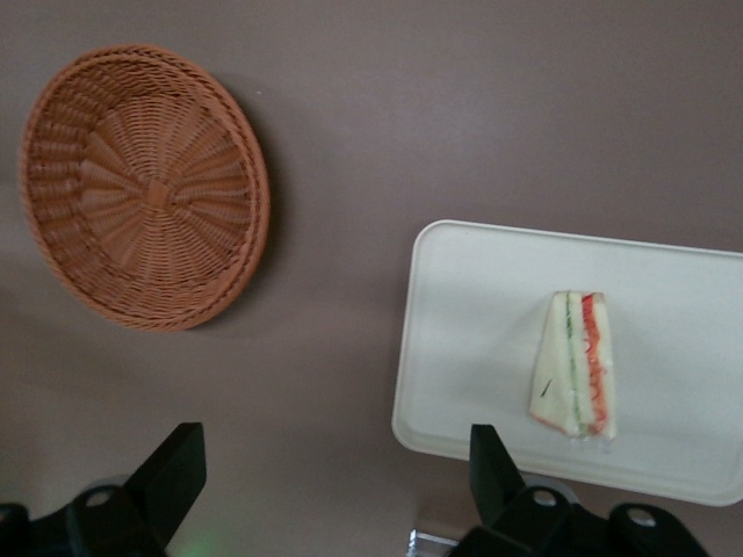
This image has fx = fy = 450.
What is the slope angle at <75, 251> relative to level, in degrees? 56°
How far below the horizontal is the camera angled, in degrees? 75°
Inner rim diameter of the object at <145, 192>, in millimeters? 271 millimeters
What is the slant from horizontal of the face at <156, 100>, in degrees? 2°
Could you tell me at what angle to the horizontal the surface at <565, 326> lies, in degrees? 46°
